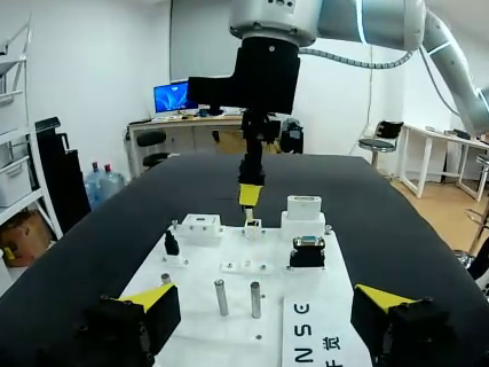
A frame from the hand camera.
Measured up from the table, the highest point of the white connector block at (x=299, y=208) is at 0.060 m.
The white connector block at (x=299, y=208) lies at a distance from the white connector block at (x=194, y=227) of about 0.149 m.
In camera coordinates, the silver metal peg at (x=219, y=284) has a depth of 0.188 m.
